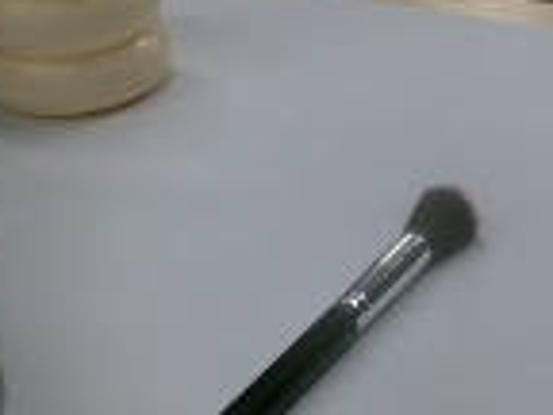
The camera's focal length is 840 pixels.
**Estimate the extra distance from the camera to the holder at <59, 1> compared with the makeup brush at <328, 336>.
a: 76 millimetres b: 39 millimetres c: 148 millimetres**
c: 148 millimetres

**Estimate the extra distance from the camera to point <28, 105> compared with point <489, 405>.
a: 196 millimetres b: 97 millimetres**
a: 196 millimetres

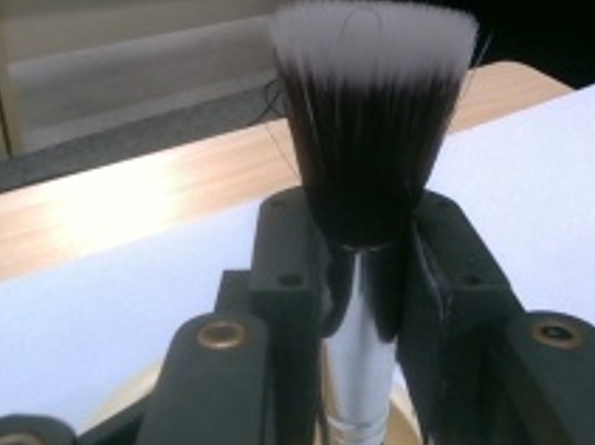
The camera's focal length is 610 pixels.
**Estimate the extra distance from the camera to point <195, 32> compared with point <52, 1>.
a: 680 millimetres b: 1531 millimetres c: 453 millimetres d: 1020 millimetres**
c: 453 millimetres

